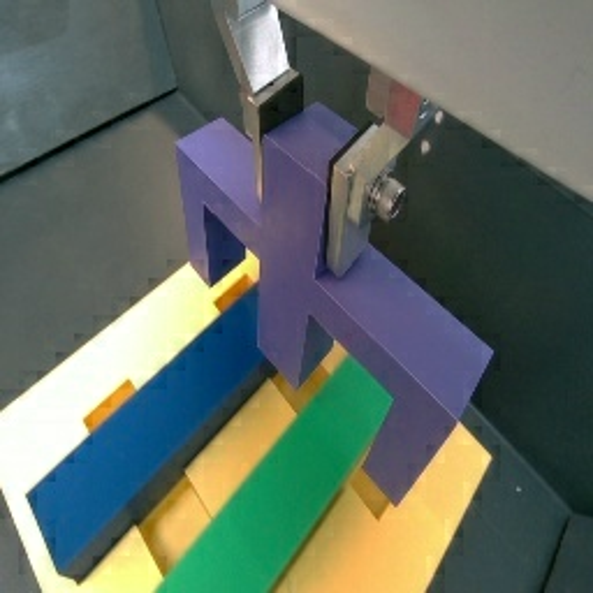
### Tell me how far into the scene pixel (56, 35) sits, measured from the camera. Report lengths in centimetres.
about 39.8 cm

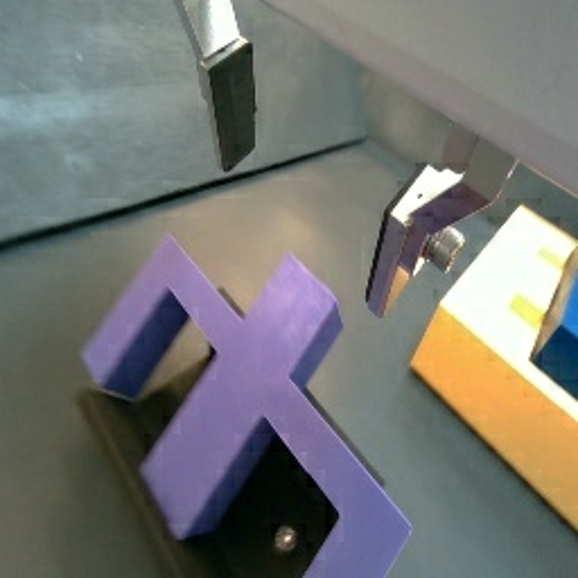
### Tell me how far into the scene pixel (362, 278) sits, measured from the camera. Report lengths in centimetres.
about 34.2 cm

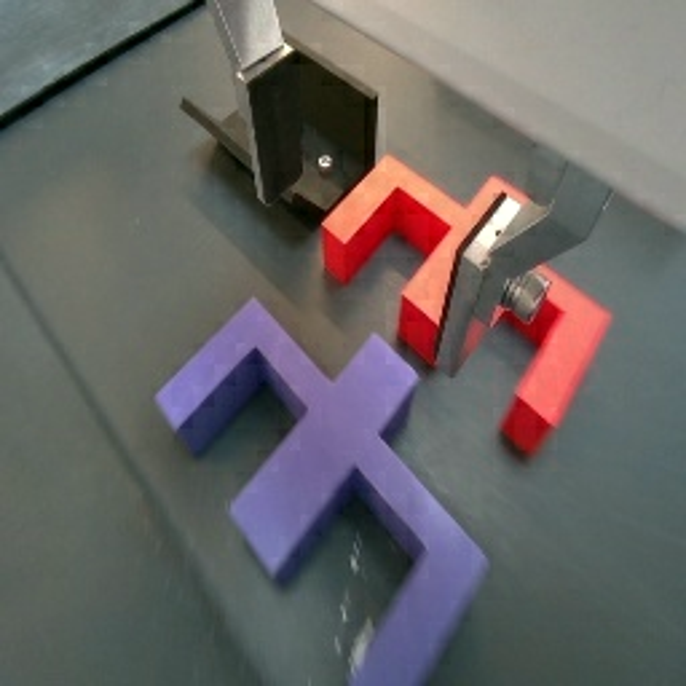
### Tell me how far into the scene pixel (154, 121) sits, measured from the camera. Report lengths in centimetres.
about 36.0 cm

